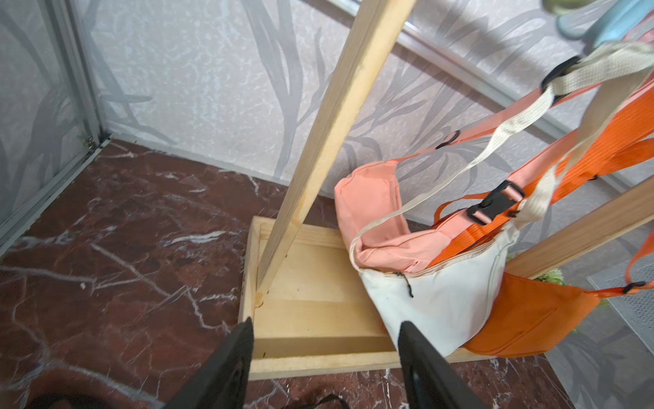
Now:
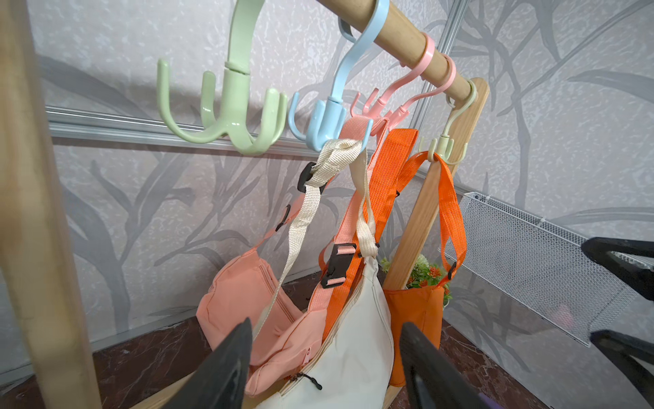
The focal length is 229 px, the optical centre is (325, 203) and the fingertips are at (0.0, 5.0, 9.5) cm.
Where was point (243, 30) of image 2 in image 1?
out of view
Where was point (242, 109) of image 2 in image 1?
out of view
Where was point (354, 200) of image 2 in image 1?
[565, 141]
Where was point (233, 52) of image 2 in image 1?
out of view
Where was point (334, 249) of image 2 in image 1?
[502, 184]
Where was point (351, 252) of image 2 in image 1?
[515, 199]
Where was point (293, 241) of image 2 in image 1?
[495, 141]
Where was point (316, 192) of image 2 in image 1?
[551, 97]
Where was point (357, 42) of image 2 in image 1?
out of view
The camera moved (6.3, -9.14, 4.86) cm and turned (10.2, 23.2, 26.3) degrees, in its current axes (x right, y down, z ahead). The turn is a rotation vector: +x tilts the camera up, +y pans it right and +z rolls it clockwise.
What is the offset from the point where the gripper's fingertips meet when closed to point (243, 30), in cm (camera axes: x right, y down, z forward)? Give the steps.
In image 1: out of view, so can't triangulate
Depth by eye: about 13.2 cm
Right of the camera: about -4.7 cm
Down from the camera: about -9.3 cm
Offset = (right, down, depth) - fingertips = (-4.7, -9.3, 13.2) - (0.0, 5.0, 9.5) = (-4.7, -14.3, 3.7) cm
Is that point where the fingertips would close? no
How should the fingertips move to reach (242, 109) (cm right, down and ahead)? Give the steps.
In image 1: out of view, so can't triangulate
Depth by eye: about 14.6 cm
Right of the camera: about -5.3 cm
Down from the camera: about -5.6 cm
Offset = (right, down, depth) - fingertips = (-5.3, -5.6, 14.6) - (0.0, 5.0, 9.5) = (-5.3, -10.6, 5.1) cm
Is that point where the fingertips would close? no
